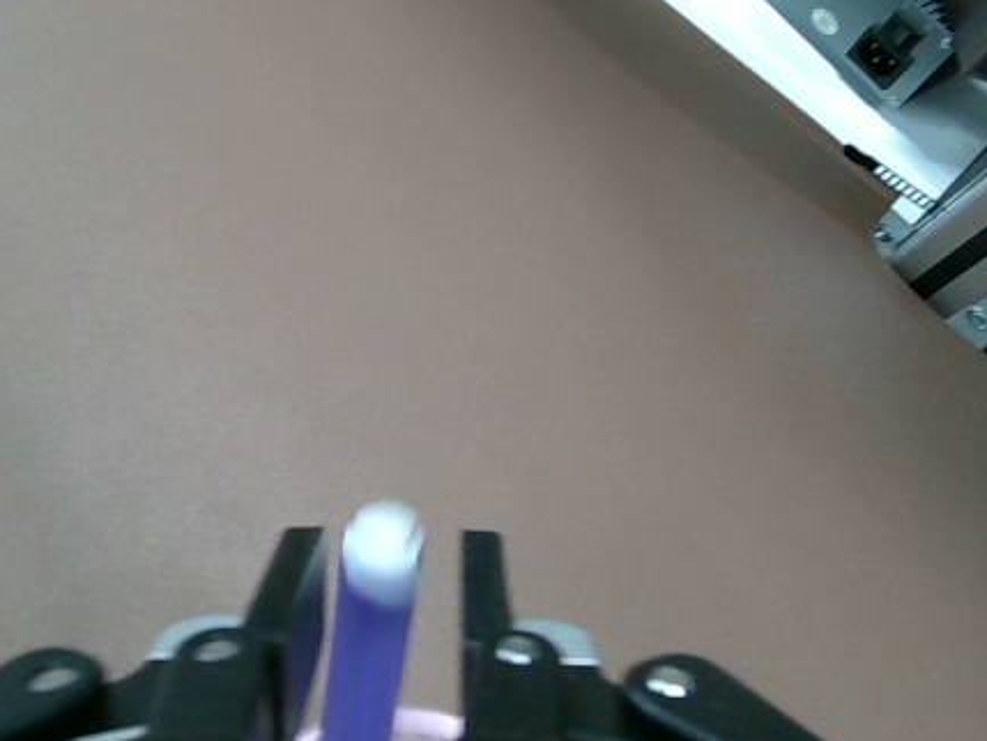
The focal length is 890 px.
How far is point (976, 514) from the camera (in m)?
0.360
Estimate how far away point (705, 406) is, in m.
0.360
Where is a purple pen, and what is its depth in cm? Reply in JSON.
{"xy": [385, 535], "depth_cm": 14.2}
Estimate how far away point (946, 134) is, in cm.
50.2
